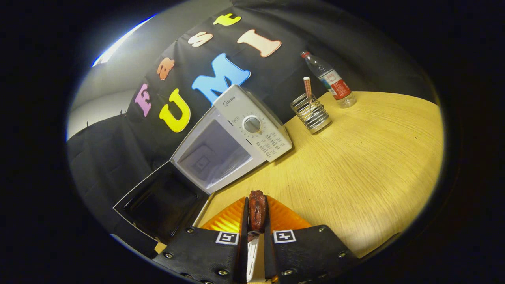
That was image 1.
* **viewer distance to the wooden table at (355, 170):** 14 cm.
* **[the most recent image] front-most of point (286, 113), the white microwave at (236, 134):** The white microwave at (236, 134).
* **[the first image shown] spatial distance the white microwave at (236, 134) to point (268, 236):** 28 cm.
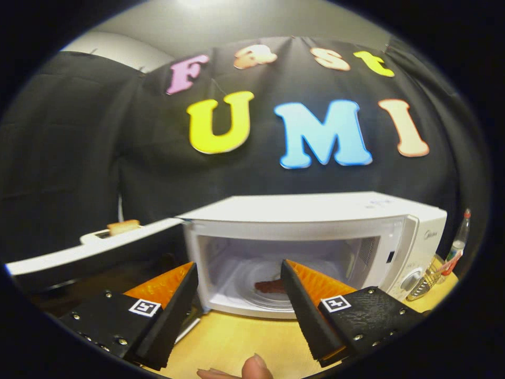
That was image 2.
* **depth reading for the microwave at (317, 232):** 18 cm.
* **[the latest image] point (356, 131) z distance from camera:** 51 cm.
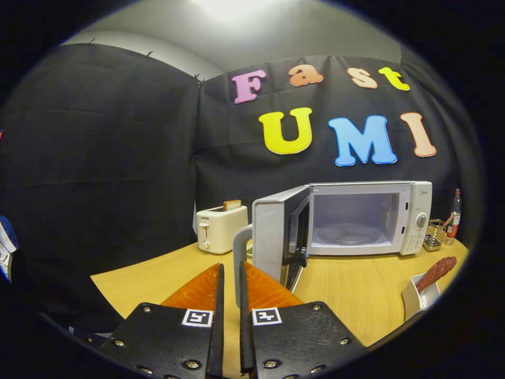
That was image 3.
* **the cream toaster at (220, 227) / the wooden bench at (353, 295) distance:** 44 cm.
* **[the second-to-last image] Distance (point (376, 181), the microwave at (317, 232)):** 48 cm.
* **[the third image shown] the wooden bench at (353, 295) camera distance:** 24 cm.
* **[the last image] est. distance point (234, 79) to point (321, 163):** 97 cm.
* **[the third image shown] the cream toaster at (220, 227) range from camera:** 52 cm.
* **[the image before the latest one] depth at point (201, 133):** 69 cm.
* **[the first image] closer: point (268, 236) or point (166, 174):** Point (268, 236).
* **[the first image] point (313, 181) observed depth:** 19 cm.
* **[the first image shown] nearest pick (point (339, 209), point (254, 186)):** Point (339, 209).
